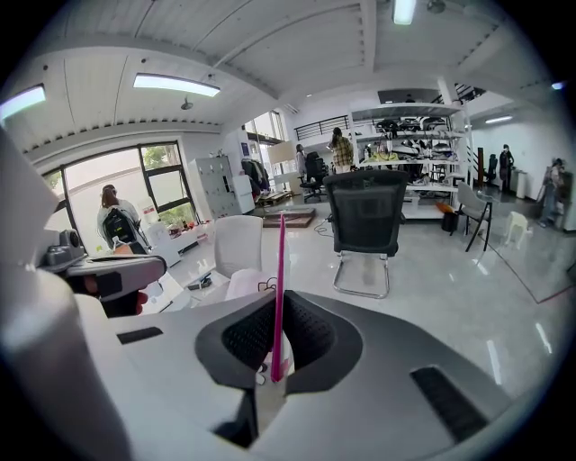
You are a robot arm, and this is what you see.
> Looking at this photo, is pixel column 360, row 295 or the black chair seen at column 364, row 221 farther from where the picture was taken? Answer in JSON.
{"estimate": "pixel column 360, row 295"}
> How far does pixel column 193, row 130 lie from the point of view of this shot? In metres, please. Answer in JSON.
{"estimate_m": 2.51}
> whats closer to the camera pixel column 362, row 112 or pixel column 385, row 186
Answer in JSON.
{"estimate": "pixel column 385, row 186"}
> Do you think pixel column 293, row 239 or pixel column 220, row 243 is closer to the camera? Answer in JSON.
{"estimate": "pixel column 220, row 243"}
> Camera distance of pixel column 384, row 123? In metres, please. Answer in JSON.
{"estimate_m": 1.47}
